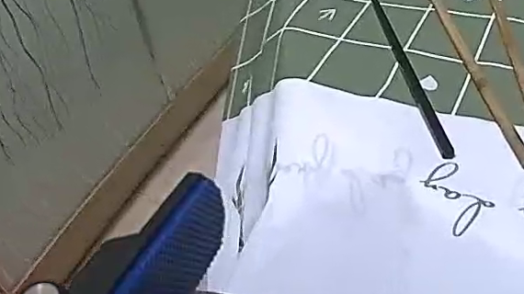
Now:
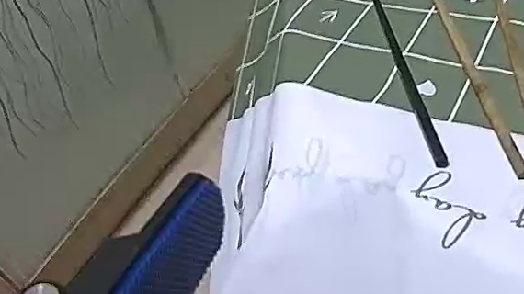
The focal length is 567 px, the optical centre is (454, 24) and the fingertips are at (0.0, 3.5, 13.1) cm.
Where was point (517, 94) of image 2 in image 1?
[517, 88]
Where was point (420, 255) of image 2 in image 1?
[430, 244]
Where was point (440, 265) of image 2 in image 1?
[451, 252]
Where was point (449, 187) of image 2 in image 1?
[458, 177]
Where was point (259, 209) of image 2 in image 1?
[264, 205]
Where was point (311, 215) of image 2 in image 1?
[318, 208]
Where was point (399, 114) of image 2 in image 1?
[402, 108]
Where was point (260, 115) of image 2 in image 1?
[260, 112]
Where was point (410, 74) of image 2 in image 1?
[412, 70]
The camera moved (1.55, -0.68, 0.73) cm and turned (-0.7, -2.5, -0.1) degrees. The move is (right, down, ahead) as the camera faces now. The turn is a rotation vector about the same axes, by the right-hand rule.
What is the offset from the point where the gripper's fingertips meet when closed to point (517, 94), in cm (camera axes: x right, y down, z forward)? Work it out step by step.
In image 1: (517, 88)
Lens distortion: small
With the camera's turn undone = (517, 88) rotated by (0.7, 2.5, 0.1) degrees = (542, 81)
Parallax in x = 542 − 517 = 25 px
Pixels from centre = 542 − 454 = 88 px
Depth = (focal length × move right − pixels from centre × move ahead) / parallax = (567 × 1.55 − 88 × 0.73) / 25 = (878.85 − 64.24) / 25 = 814.61 / 25 = 32.6 cm
Right of the camera = (x − centre x) × depth / focal length = (517 − 454) × 32.6 / 567 = 3.6 cm
Down from the camera = (y − centre y) × depth / focal length = (94 − 24) × 32.6 / 567 = 4.0 cm
From the fingertips = (right, down, depth) − fingertips = (3.6, 4.0, 32.6) − (0.0, 3.5, 13.1) = (3.6, 0.5, 19.5) cm
Would the fingertips close on that exact spot? no
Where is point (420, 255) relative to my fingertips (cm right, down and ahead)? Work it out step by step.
In image 1: (430, 244)
Lens distortion: large, but it mostly cancels out here
With the camera's turn undone = (430, 244) rotated by (0.7, 2.5, 0.1) degrees = (454, 236)
Parallax in x = 454 − 420 = 34 px
Pixels from centre = 454 − 454 = 0 px
Depth = (focal length × move right − pixels from centre × move ahead) / parallax = (567 × 1.55 − 0 × 0.73) / 34 = (878.85 − 0) / 34 = 878.85 / 34 = 25.8 cm
Right of the camera ≈ -1.7 cm
Down from the camera ≈ 11.3 cm
From the fingertips = (right, down, depth) − fingertips = (-1.7, 11.3, 25.8) − (0.0, 3.5, 13.1) = (-1.7, 7.8, 12.7) cm
Would the fingertips close on that exact spot? no
